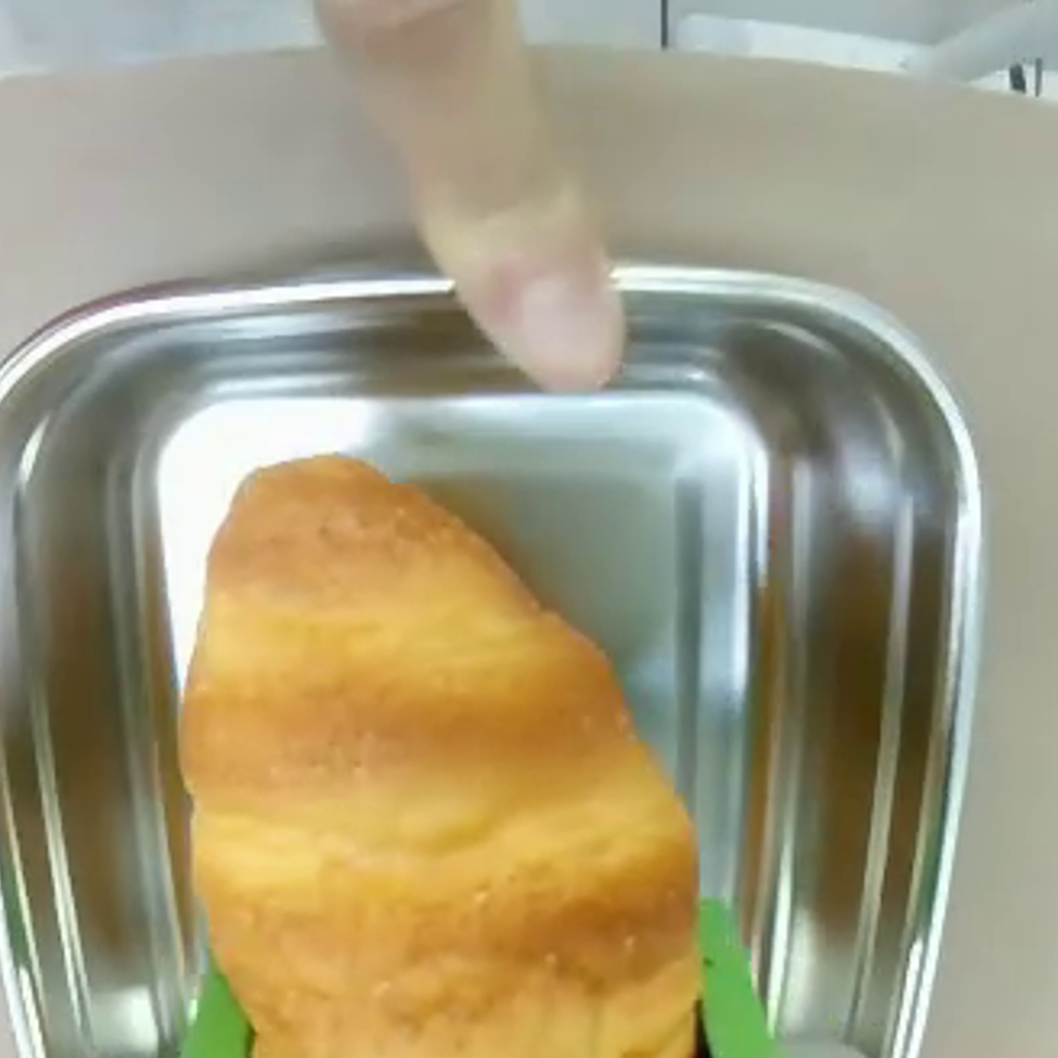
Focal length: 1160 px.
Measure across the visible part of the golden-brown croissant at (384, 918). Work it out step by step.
Actual size ≈ 5.1 cm
Edge pixels: (211, 935), (699, 889)
Size in the image = √((699 − 211)² + (935 − 889)²) = 490 px
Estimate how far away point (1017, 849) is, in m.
0.20
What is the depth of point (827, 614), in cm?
17.0
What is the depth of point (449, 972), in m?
0.11
